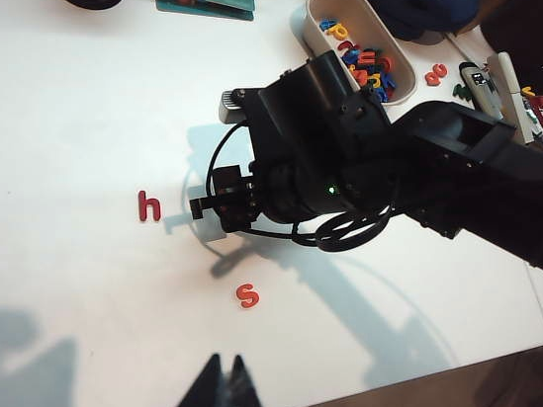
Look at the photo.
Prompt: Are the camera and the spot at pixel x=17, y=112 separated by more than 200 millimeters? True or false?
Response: True

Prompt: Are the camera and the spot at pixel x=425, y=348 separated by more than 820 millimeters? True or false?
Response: False

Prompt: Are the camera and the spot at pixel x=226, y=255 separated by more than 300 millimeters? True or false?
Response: True

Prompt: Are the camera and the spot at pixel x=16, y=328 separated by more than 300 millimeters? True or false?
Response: True

